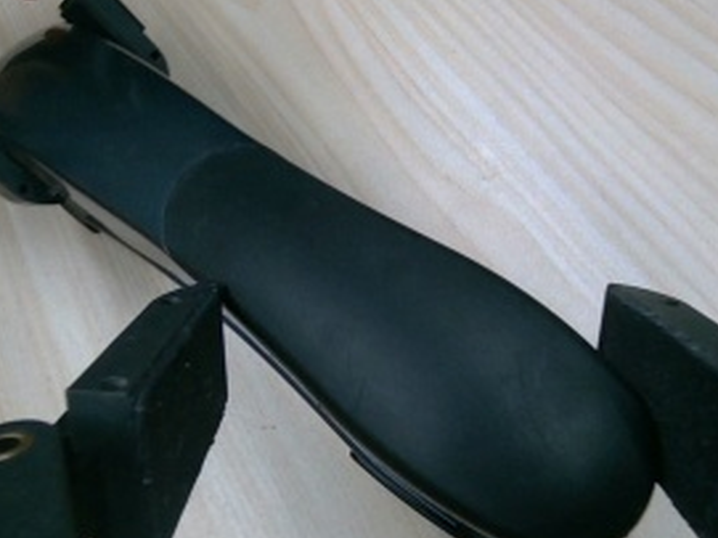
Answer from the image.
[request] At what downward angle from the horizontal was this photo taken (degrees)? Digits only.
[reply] 67
